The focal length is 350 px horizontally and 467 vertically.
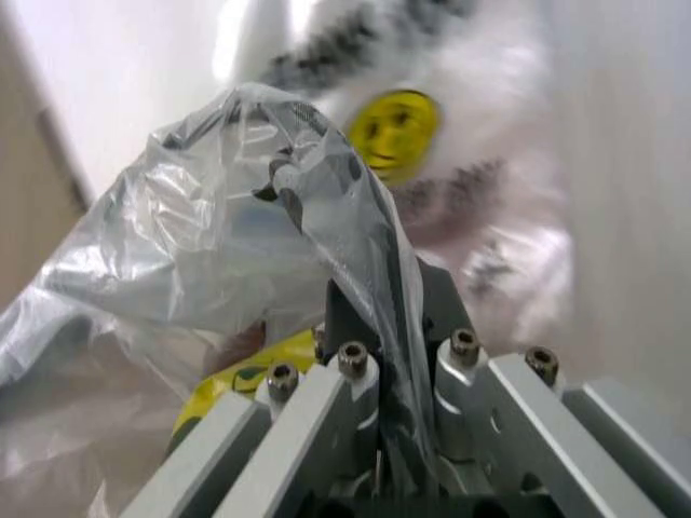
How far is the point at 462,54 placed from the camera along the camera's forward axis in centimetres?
32.0

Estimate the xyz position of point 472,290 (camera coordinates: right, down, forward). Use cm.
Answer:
(13.9, 2.3, 37.4)

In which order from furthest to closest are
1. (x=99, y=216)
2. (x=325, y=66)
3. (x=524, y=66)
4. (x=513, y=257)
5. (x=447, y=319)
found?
1. (x=325, y=66)
2. (x=513, y=257)
3. (x=524, y=66)
4. (x=99, y=216)
5. (x=447, y=319)

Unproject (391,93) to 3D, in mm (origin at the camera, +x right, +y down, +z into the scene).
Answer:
(51, -131, 363)

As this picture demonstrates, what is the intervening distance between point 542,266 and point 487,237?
0.055 metres

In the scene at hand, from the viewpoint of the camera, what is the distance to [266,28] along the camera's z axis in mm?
397

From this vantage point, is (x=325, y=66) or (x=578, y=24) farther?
(x=325, y=66)

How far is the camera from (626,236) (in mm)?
332

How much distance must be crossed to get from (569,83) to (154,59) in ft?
1.897

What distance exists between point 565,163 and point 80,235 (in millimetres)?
350

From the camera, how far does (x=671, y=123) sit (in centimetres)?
29.1

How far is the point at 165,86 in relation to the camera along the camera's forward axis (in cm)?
56.9

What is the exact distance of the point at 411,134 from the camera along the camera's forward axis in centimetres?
36.8

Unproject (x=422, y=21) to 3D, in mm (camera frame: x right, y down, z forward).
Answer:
(76, -171, 330)

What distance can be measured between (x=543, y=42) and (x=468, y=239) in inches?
5.80

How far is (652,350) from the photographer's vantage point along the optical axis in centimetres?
35.4

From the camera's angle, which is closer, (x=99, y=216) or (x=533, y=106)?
(x=99, y=216)

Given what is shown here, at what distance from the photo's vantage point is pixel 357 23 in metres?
0.353

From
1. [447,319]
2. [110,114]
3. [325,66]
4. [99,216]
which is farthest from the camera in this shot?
[110,114]

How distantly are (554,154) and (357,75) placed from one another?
19.8cm

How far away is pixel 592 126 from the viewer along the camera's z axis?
0.316 m

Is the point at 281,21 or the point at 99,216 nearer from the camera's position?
the point at 99,216

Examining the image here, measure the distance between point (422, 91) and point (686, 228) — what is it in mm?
252
